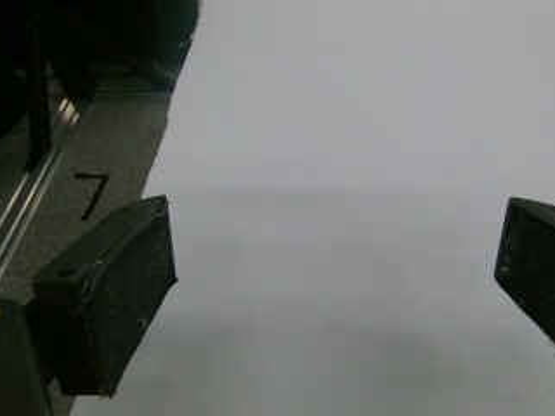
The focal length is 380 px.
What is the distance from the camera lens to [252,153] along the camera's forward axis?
0.692ft

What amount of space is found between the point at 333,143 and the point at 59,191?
823mm

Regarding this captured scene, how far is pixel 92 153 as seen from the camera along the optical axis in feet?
3.135

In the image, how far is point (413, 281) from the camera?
6.20 inches

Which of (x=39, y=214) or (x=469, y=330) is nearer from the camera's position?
(x=469, y=330)

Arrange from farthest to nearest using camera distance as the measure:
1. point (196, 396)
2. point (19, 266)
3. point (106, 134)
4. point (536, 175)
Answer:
1. point (106, 134)
2. point (19, 266)
3. point (536, 175)
4. point (196, 396)

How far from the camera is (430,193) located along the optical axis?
187 millimetres

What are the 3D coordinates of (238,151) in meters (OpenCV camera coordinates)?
(-0.022, -0.031, 0.212)

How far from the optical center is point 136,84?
1151 millimetres

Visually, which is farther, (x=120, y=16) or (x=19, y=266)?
(x=120, y=16)

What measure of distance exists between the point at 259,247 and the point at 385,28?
218mm

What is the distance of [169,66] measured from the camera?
44.31 inches

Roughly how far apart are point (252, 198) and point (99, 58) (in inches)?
45.29

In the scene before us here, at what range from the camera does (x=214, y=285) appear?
16.1cm

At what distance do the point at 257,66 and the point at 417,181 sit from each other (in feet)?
0.459

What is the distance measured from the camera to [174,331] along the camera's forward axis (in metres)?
0.149

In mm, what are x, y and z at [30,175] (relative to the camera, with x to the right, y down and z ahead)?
(-559, -73, 878)

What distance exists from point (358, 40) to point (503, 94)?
11.0 centimetres

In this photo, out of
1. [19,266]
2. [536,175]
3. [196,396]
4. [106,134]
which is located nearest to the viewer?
[196,396]

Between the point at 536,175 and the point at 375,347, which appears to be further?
the point at 536,175

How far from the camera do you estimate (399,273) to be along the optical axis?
0.525 ft

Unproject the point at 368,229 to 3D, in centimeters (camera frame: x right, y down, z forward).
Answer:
(4.3, 1.0, 17.5)

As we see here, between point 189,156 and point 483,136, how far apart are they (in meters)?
0.169
